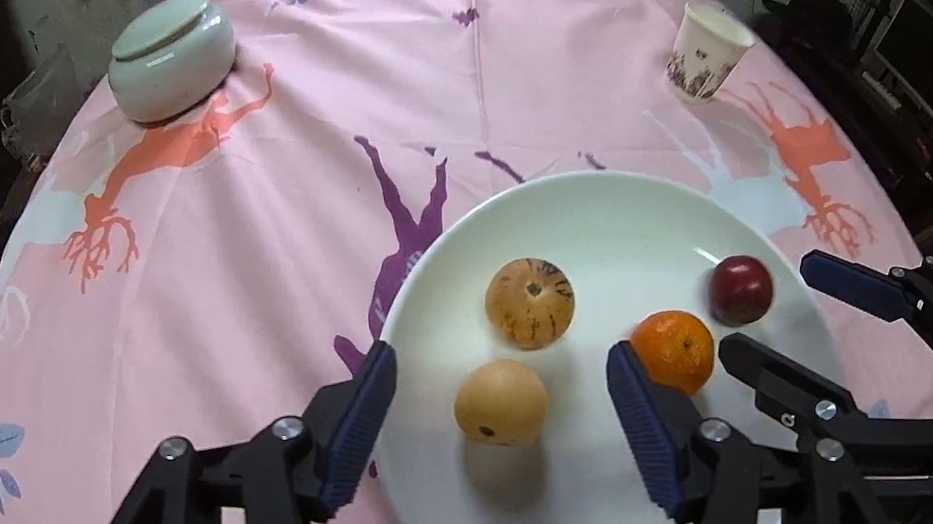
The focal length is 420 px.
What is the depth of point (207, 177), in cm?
24.6
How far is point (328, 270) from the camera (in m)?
0.219
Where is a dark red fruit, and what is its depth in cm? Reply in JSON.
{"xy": [740, 289], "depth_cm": 20.0}
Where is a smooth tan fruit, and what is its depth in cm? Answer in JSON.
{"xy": [500, 401], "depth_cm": 15.4}
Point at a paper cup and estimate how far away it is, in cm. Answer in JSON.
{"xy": [705, 56], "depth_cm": 31.3}
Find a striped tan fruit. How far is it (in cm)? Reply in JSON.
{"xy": [529, 303], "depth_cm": 18.2}
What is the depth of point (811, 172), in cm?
31.0
